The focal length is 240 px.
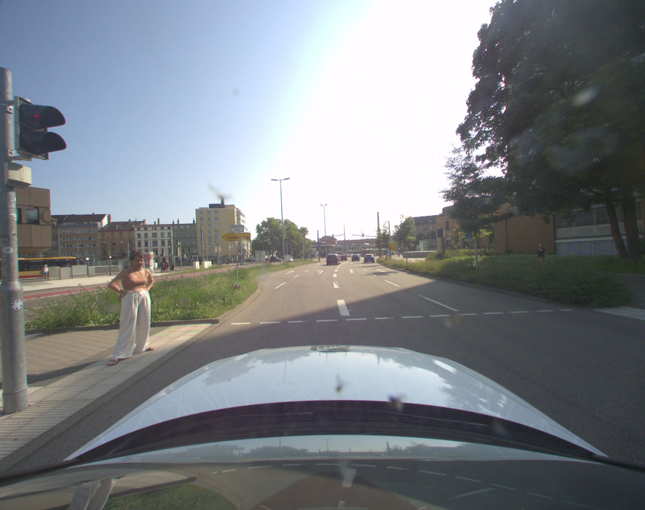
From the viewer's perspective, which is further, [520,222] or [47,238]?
[520,222]

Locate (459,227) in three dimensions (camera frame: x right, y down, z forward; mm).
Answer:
(6364, -1209, 11580)

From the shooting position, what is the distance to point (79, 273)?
87.8ft

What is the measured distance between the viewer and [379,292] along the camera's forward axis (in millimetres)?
9835

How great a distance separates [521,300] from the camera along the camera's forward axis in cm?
745

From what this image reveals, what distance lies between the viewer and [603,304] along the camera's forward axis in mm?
6241

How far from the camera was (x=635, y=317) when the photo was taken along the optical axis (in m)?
5.15

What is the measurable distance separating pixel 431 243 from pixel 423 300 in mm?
58893

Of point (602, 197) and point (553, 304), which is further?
point (602, 197)

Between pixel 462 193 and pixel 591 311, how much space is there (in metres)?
7.48

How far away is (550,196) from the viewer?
14426mm

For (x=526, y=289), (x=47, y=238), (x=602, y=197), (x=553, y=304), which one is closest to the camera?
(x=553, y=304)

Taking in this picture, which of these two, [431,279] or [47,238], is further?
[47,238]

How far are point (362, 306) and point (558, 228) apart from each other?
28676 mm

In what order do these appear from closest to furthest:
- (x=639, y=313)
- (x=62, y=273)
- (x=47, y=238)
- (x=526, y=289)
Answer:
(x=639, y=313) < (x=526, y=289) < (x=47, y=238) < (x=62, y=273)

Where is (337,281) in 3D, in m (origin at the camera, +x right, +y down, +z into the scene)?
(0.59, 1.64, 14.26)

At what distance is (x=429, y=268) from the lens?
15649 millimetres

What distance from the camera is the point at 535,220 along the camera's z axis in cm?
2627

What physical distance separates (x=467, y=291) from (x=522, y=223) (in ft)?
82.6

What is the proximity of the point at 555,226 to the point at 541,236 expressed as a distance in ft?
5.05

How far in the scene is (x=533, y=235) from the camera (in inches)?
1044

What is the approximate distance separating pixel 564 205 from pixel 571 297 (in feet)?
39.5

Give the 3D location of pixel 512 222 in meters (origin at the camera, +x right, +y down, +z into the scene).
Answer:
(22.01, -3.62, 28.57)
